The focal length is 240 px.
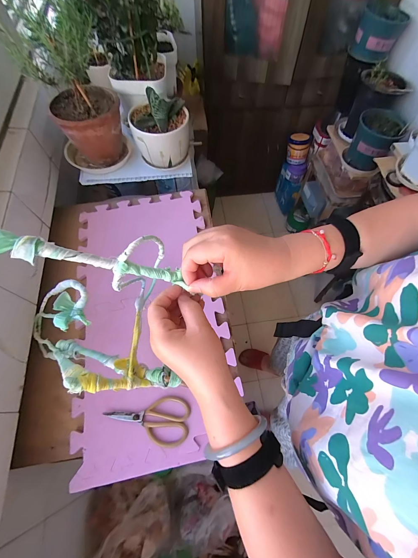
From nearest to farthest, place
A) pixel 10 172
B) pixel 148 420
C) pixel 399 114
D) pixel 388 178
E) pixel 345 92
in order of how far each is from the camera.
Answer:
pixel 148 420 → pixel 10 172 → pixel 388 178 → pixel 399 114 → pixel 345 92

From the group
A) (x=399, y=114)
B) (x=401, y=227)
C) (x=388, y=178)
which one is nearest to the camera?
(x=401, y=227)

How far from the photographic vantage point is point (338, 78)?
1310 mm

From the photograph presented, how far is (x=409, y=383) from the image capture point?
0.177 meters

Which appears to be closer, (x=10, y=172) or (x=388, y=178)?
(x=10, y=172)

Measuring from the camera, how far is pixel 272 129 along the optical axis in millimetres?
1485

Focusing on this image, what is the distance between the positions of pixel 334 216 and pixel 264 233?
0.584m

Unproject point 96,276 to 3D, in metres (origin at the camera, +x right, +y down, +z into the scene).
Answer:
(-0.255, -0.003, 0.574)

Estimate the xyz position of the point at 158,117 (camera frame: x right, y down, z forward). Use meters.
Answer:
(-0.113, -0.368, 0.597)

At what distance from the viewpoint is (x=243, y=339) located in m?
1.263

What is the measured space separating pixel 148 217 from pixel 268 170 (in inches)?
52.98

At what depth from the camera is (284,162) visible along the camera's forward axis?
168.0 centimetres

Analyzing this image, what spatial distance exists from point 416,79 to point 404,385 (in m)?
1.688

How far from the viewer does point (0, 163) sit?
60.0cm

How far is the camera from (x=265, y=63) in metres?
1.169

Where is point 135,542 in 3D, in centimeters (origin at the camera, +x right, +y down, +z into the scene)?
(-18.6, 67.3, 58.5)

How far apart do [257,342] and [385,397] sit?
109.8cm

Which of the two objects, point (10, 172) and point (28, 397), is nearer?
point (28, 397)

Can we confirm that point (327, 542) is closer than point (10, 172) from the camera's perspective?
Yes

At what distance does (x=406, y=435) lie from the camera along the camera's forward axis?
0.163 meters

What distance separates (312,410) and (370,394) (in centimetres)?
8.1

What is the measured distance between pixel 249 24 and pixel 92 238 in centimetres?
116.5

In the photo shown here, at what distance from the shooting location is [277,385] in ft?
3.654
